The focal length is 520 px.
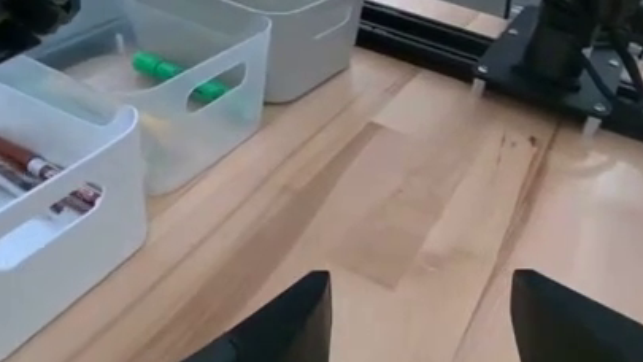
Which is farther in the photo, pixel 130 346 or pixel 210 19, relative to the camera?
pixel 210 19

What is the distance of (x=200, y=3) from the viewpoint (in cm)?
40.8

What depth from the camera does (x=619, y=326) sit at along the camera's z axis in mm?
72

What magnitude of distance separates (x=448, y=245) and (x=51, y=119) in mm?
245

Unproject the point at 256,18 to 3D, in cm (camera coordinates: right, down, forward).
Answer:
(-4.5, -11.7, 38.5)

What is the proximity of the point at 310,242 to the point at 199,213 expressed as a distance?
7.5 cm

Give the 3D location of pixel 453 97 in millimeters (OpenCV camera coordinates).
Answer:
(123, -77, 469)

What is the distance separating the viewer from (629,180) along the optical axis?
0.387m

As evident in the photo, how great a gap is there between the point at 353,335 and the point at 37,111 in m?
0.218

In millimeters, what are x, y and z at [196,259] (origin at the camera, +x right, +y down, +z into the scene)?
(-73, 47, 311)

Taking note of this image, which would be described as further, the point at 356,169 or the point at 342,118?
the point at 342,118

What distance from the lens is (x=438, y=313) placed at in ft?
0.937

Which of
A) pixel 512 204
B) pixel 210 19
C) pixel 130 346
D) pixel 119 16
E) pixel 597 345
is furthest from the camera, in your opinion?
pixel 119 16

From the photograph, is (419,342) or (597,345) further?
(419,342)

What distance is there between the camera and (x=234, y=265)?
309 mm

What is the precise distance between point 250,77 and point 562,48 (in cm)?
26.8

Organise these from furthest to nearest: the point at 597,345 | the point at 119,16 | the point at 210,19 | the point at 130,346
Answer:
the point at 119,16 → the point at 210,19 → the point at 130,346 → the point at 597,345

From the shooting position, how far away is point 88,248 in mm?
269

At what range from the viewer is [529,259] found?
31.9 centimetres

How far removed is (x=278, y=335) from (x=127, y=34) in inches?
18.07

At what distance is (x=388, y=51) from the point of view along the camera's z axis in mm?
524

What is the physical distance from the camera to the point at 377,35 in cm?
52.5

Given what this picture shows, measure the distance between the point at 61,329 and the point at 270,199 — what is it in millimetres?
143
